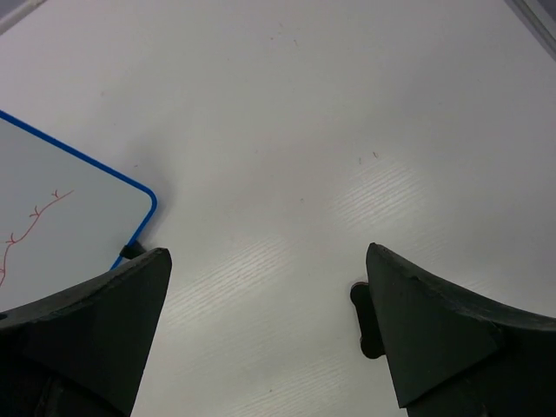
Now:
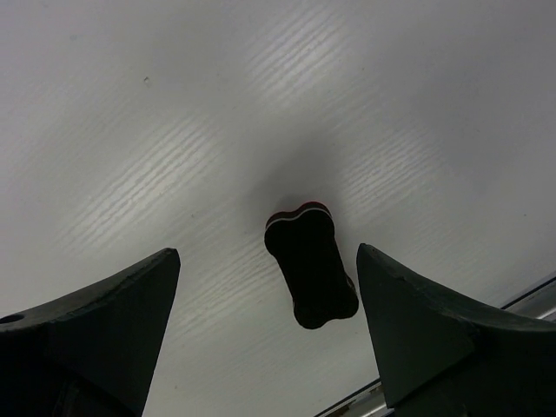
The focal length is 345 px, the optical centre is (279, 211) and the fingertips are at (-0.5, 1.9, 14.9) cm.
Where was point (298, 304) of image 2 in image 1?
[363, 334]
